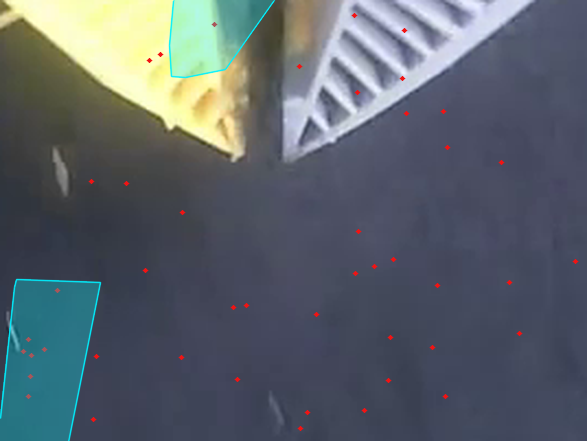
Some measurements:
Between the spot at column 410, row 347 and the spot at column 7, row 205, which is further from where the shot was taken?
The spot at column 410, row 347 is further.

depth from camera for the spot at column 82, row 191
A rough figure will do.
148 mm from the camera.

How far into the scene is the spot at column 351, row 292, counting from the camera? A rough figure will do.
Roughly 164 mm.

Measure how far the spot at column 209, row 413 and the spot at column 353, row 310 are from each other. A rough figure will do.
It comes to 29 mm.

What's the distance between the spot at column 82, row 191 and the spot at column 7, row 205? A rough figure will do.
About 11 mm.

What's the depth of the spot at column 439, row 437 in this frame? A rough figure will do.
The depth is 171 mm.

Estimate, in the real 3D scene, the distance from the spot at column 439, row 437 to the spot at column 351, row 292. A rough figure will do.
Roughly 30 mm.

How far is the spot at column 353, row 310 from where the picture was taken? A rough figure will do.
Its depth is about 164 mm.

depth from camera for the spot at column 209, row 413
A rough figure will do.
157 mm or so.

